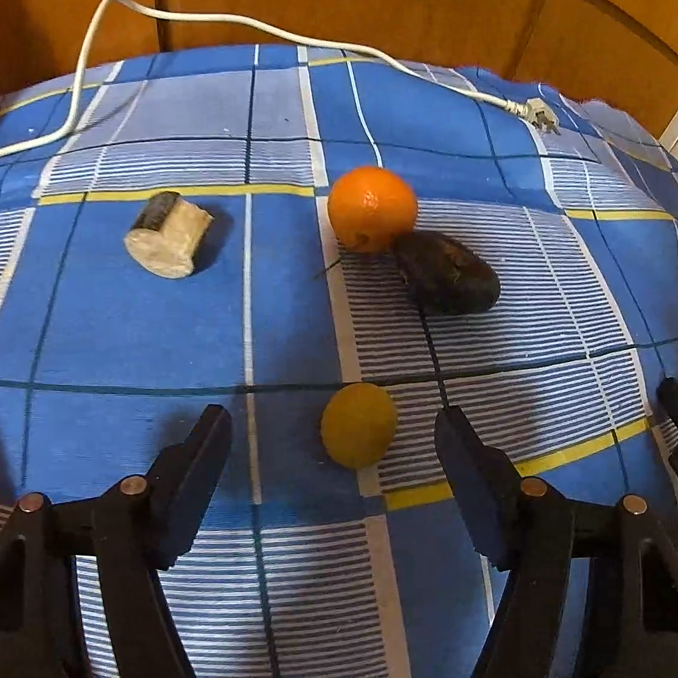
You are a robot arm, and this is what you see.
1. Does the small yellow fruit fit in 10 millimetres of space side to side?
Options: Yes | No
No
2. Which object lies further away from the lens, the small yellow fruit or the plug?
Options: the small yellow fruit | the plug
the plug
